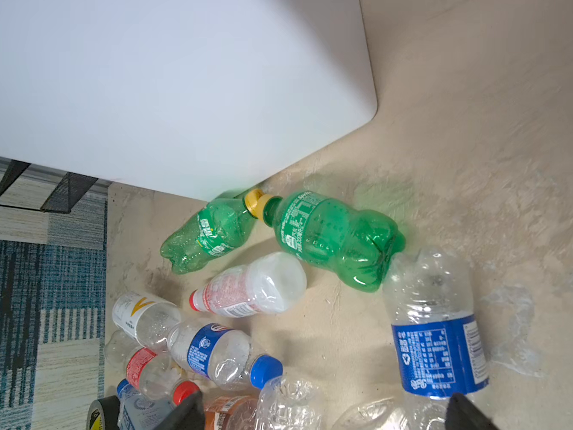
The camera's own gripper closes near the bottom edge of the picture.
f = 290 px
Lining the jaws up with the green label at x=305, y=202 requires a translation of 0.014 meters left and 0.009 meters up.
